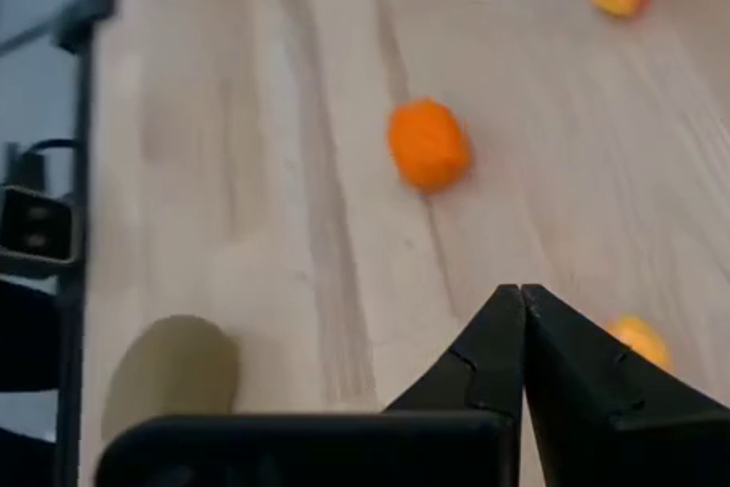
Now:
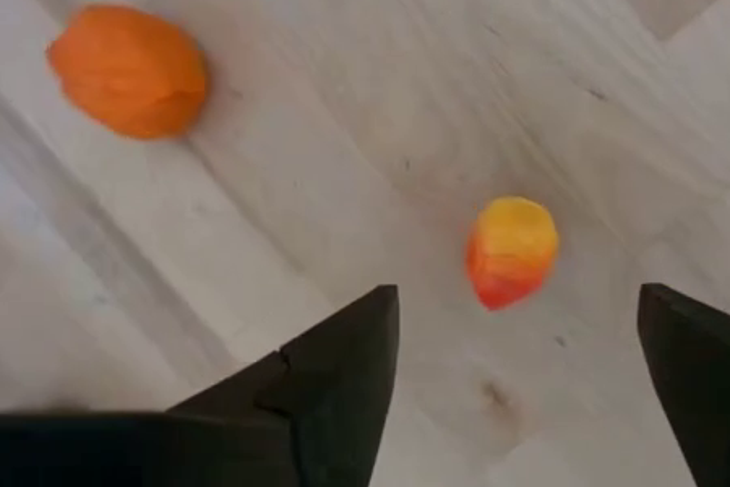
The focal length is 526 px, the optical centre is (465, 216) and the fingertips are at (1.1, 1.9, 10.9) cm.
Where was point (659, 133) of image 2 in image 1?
out of view
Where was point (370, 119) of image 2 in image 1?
[558, 235]
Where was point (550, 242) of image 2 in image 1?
[664, 358]
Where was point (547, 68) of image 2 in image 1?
[702, 253]
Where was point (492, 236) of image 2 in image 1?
[623, 332]
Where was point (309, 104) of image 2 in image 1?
[520, 208]
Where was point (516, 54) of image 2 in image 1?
[682, 233]
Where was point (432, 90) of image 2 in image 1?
[612, 235]
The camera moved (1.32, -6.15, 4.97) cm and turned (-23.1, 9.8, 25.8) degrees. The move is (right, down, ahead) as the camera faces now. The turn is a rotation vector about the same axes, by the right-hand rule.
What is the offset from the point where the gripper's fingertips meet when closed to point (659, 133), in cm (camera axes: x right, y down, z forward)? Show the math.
Same point in image 1: out of view, so can't triangulate
Depth ~ 15.7 cm
Right of the camera = (x - centre x) * depth / focal length = (659 - 465) * 15.7 / 526 = 5.8 cm
Down from the camera = (y - centre y) * depth / focal length = (133 - 216) * 15.7 / 526 = -2.5 cm
From the fingertips = (right, down, depth) - fingertips = (5.8, -2.5, 15.7) - (1.1, 1.9, 10.9) = (4.7, -4.4, 4.8) cm
Is that point where the fingertips would close? no
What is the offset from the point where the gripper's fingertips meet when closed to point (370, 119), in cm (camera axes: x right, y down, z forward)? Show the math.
Same point in image 1: (558, 235)
Lens distortion: small
Without the rotation = (558, 235) rotated by (23.1, -9.8, -25.8) degrees = (422, -4)
Shift in y = -4 - 119 = -123 px
Pixels from centre = -4 - 216 = -220 px
Depth = (focal length * move down - pixels from centre * move ahead) / shift = (526 * (-6.15) - (-220) * 4.97) / (-123) = (-3234.9 - (-1093.4)) / (-123) = -2141.5 / (-123) = 17.4 cm
Right of the camera = (x - centre x) * depth / focal length = (370 - 465) * 17.4 / 526 = -3.1 cm
Down from the camera = (y - centre y) * depth / focal length = (119 - 216) * 17.4 / 526 = -3.2 cm
From the fingertips = (right, down, depth) - fingertips = (-3.1, -3.2, 17.4) - (1.1, 1.9, 10.9) = (-4.2, -5.1, 6.5) cm
Is that point where the fingertips would close? no
